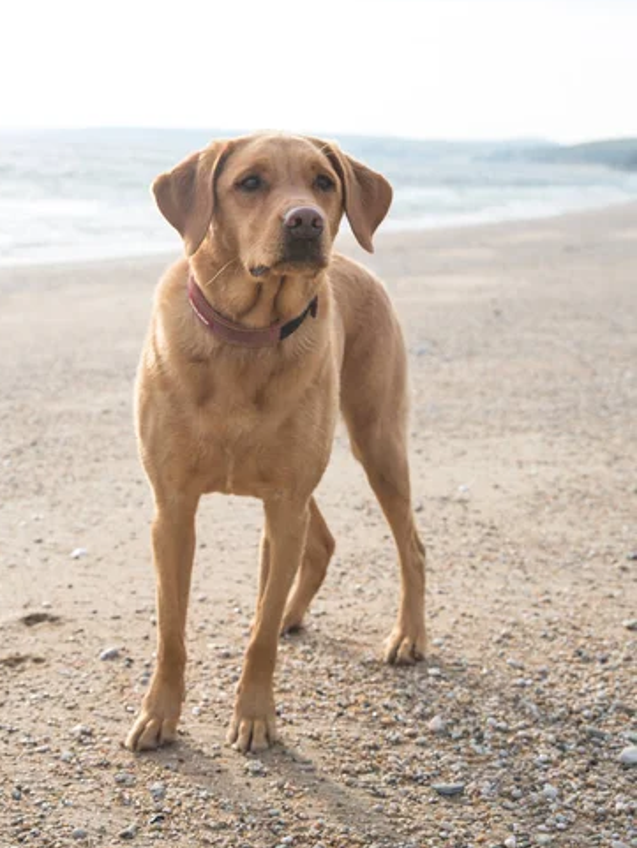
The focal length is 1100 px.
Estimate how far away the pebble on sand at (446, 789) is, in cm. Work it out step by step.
Edge pixels: (433, 789), (464, 788)
True size ≈ 9.5 cm
Size in pixels = sqrt((464 - 433)^2 + (789 - 788)^2) = 31 px
Distance from the camera = focal length * true size / size in pixels = 1100 * 9.5 / 31 = 337.1 cm
